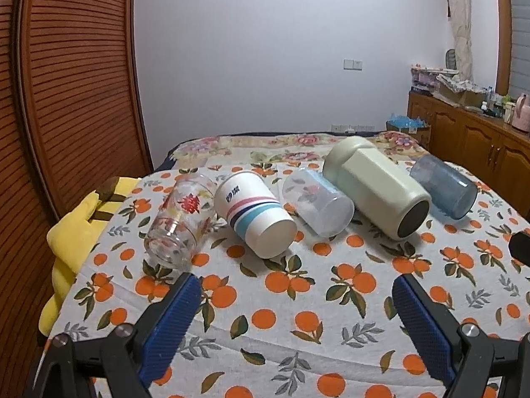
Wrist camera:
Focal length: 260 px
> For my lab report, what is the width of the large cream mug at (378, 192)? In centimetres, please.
My estimate is 7.1 cm.
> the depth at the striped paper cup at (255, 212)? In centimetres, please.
24.8 cm or so.
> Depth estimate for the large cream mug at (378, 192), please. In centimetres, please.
Estimated at 27.5 cm.
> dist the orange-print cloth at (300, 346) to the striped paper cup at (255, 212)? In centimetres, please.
It's about 13.1 cm.
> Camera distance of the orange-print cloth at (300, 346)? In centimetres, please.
The camera is 18.1 cm from the orange-print cloth at (300, 346).
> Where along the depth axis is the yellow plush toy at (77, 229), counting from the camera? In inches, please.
Close to 14.9 in.
